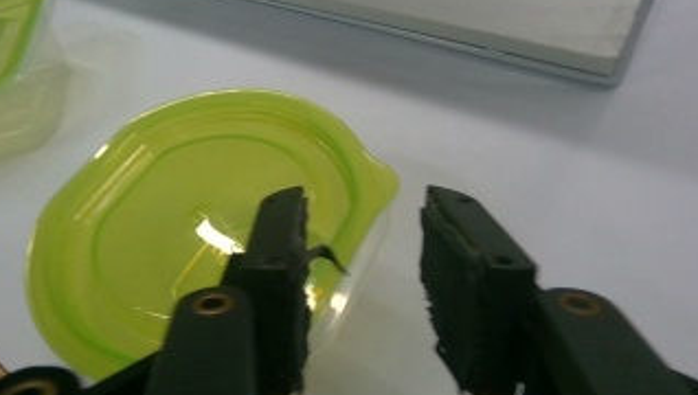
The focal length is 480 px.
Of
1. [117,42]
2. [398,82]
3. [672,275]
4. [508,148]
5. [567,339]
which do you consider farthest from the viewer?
[117,42]

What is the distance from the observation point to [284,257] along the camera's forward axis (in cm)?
7.6

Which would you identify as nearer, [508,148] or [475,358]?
[475,358]

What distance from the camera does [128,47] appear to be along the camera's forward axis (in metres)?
0.316

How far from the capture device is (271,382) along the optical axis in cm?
7.5

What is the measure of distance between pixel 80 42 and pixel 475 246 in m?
0.349

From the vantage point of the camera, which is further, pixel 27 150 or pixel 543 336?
pixel 27 150

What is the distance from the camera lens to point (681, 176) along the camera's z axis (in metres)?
0.196

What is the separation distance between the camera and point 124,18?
339mm

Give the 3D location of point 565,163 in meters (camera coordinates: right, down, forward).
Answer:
(0.092, -0.014, 0.207)

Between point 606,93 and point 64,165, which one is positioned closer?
point 606,93

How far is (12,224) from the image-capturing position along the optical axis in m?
0.236

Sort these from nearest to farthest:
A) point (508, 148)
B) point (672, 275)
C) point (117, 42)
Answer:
point (672, 275) < point (508, 148) < point (117, 42)

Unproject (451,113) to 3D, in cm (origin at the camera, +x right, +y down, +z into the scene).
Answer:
(4.9, -4.1, 23.4)

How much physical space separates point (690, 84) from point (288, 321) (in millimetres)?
232

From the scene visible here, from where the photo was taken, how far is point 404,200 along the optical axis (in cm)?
20.8

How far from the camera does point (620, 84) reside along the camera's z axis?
0.229 meters

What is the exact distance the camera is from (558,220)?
7.56 inches

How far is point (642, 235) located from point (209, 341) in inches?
6.95

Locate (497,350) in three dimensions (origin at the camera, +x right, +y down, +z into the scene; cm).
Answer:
(2.3, 2.4, 7.6)

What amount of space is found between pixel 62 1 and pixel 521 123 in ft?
1.198

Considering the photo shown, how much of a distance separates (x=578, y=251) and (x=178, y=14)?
295 millimetres

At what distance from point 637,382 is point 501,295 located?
0.072 feet
